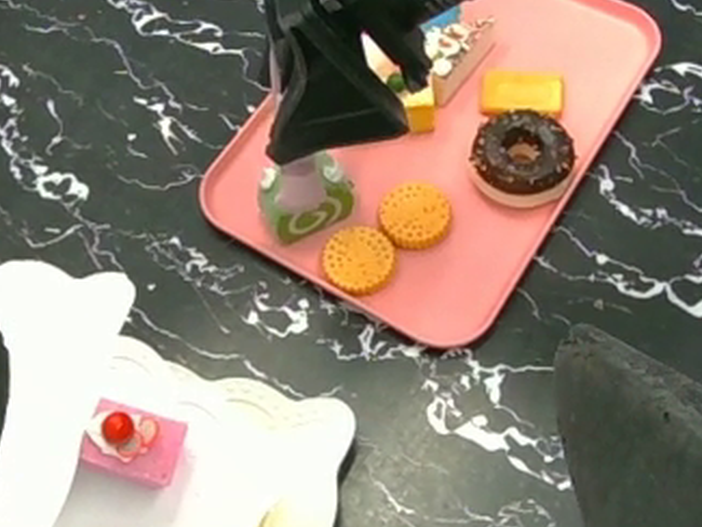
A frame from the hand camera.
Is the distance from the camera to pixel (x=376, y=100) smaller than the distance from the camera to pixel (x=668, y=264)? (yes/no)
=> Yes.
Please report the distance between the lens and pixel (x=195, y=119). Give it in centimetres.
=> 68.2
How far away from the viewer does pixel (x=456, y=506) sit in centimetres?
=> 54.6
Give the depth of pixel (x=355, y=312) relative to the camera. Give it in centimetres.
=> 60.4
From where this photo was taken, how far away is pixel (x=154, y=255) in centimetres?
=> 63.2
